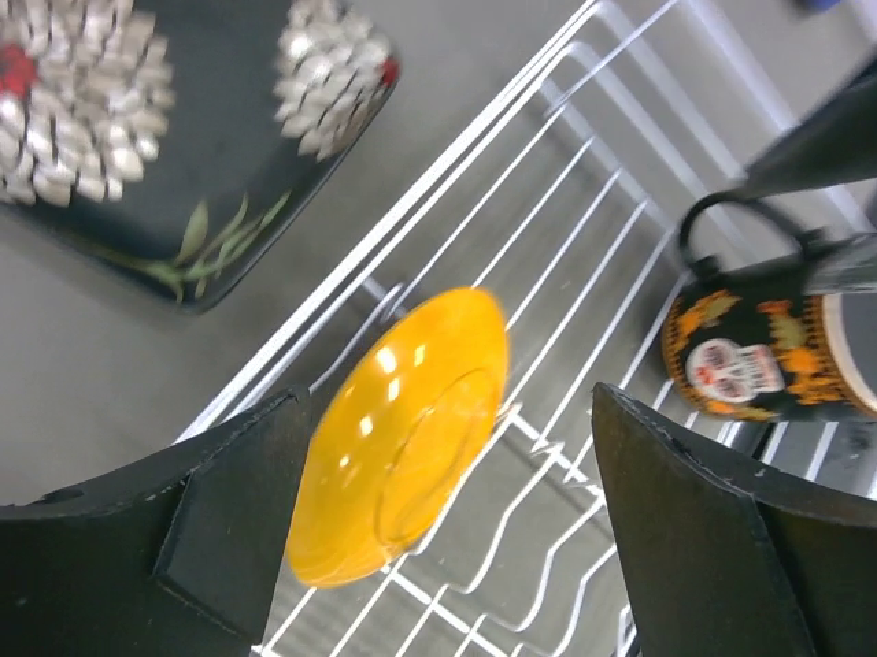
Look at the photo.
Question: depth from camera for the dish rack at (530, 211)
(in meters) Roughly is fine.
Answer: 0.36

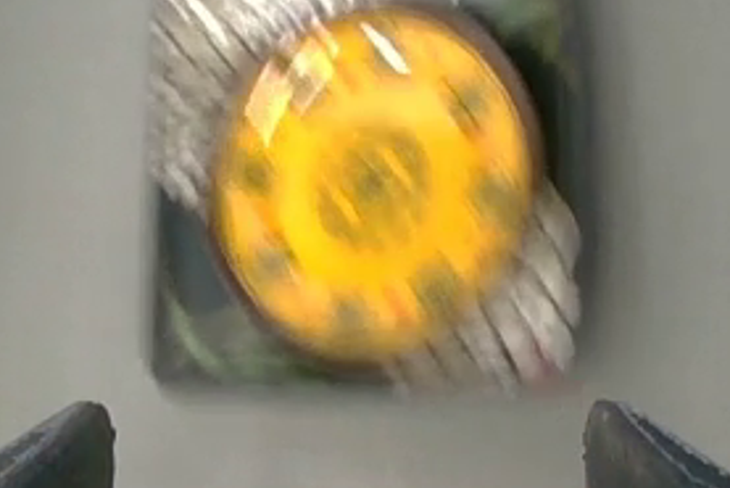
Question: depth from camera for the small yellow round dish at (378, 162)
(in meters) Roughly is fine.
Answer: 0.43

